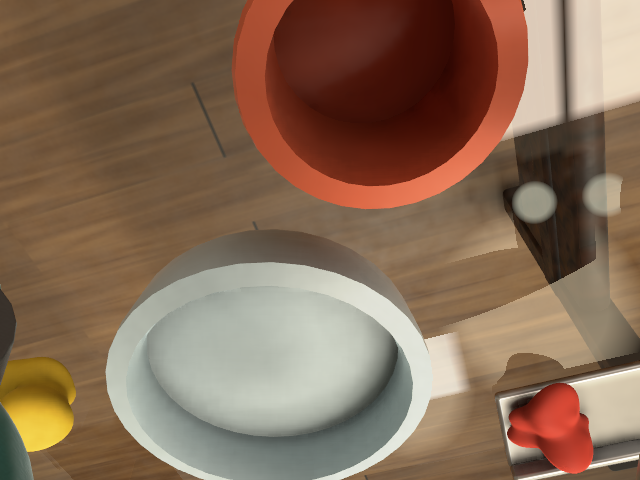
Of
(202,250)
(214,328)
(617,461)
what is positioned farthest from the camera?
(617,461)

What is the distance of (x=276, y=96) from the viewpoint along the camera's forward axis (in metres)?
0.133

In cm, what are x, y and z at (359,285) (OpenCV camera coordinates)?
(1.2, 1.4, 16.7)

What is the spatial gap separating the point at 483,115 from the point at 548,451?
158 millimetres

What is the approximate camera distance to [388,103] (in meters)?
0.158

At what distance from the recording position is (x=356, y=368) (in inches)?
8.31

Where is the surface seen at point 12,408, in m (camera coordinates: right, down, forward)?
(-0.104, 0.057, 0.190)

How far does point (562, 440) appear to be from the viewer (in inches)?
8.60

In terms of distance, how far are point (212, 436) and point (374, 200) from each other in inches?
5.43

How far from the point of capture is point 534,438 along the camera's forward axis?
0.741 ft

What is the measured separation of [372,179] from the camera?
5.18 inches

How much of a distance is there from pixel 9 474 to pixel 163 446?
0.497 feet

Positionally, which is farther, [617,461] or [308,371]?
[617,461]

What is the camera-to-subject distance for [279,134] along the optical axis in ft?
0.398

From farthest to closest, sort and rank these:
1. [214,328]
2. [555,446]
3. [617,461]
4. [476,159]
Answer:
[617,461], [555,446], [214,328], [476,159]

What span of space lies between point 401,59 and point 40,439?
17.6cm

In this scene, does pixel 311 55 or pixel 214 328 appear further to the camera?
pixel 214 328

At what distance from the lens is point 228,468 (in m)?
0.216

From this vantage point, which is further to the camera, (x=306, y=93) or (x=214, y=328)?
(x=214, y=328)

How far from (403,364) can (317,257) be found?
0.052 m

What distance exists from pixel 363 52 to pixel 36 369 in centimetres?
16.3

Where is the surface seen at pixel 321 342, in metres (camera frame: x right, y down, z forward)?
(0.001, 0.037, 0.203)

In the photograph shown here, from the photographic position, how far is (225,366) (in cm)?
20.9
